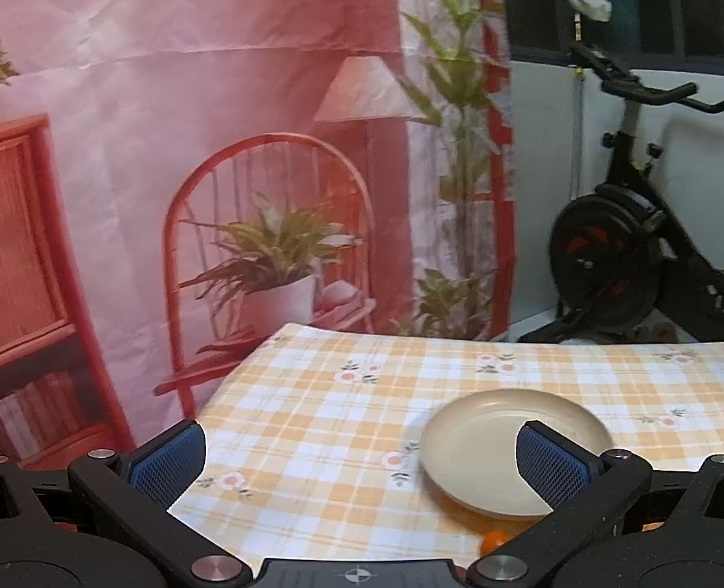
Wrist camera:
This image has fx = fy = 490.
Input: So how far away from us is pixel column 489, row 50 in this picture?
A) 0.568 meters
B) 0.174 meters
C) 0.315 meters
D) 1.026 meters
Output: D)
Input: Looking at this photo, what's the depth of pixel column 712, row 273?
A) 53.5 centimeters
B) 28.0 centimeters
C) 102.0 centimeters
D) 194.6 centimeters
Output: C)
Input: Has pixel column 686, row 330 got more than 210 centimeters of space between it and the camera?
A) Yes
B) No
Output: B)
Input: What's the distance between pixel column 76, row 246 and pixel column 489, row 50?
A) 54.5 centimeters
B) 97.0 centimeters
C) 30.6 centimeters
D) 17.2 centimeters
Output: B)
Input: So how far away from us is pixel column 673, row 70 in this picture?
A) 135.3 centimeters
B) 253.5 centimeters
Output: A)
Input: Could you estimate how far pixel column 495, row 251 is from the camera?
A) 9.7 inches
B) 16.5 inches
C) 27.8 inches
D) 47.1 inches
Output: D)
